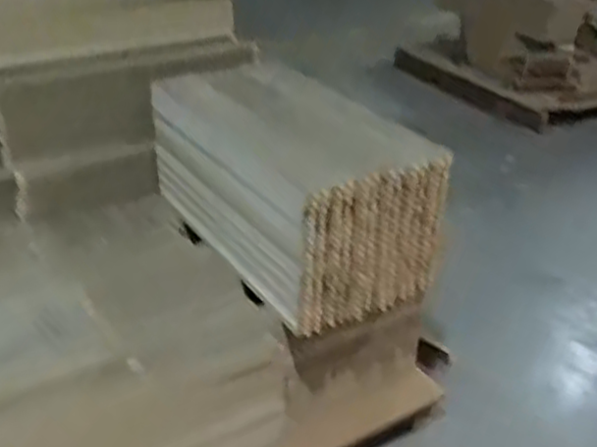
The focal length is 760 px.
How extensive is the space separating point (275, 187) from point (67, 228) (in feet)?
2.25

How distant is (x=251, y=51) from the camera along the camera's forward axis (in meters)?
1.88

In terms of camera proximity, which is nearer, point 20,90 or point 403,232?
point 403,232

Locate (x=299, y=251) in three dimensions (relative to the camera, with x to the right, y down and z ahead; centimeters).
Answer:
(0.3, 4.8, 130.8)

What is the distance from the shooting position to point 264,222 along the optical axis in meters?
1.43

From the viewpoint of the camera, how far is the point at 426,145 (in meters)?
1.44

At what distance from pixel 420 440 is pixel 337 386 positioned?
304 mm

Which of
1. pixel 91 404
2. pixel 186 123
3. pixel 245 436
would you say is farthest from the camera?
pixel 186 123

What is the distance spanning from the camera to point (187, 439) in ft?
4.73

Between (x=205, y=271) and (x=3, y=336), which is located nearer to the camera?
(x=3, y=336)

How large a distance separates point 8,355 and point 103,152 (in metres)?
0.57

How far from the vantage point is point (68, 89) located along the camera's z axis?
1776mm

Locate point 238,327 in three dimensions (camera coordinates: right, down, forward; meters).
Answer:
(-0.112, 0.194, 1.407)

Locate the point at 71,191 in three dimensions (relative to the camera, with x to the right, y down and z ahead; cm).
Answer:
(-53.2, -7.5, 179.2)

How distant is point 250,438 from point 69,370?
38.9cm

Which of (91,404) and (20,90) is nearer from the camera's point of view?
(91,404)

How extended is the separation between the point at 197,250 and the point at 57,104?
47.2cm

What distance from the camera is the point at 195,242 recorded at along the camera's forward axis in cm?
176.0

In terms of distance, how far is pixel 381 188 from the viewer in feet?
4.39

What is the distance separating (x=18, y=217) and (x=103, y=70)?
1.278ft

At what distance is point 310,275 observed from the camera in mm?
1341

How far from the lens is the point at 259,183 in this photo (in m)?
1.41

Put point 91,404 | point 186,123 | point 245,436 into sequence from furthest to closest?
1. point 186,123
2. point 245,436
3. point 91,404
